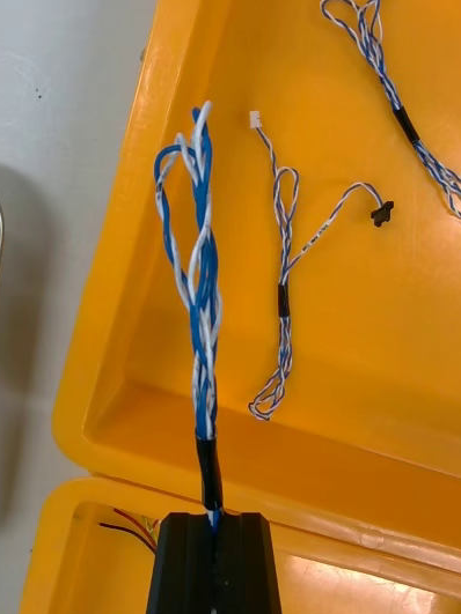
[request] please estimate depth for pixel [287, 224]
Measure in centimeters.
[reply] 24.9 cm.
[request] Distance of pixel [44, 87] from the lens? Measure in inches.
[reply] 9.3 in.
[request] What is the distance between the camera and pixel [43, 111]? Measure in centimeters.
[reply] 23.9 cm.
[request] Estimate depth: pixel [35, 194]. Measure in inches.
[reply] 9.9 in.
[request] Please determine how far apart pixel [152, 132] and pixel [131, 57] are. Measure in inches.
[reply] 3.2 in.
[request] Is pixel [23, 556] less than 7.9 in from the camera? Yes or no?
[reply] No.
